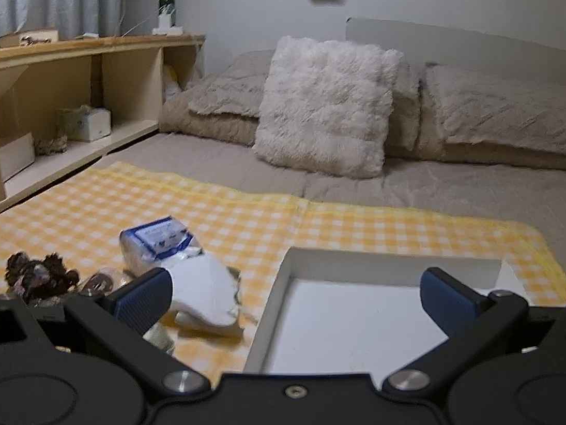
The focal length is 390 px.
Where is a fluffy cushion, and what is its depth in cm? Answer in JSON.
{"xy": [326, 101], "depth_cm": 97.0}
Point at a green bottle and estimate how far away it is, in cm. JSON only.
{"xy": [166, 1], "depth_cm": 137.7}
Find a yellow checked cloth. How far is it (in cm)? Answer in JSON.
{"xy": [77, 221], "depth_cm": 61.0}
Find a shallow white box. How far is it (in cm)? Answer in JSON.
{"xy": [338, 312], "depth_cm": 47.2}
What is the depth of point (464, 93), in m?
1.098
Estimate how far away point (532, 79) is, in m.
1.291
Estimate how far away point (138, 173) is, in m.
0.849
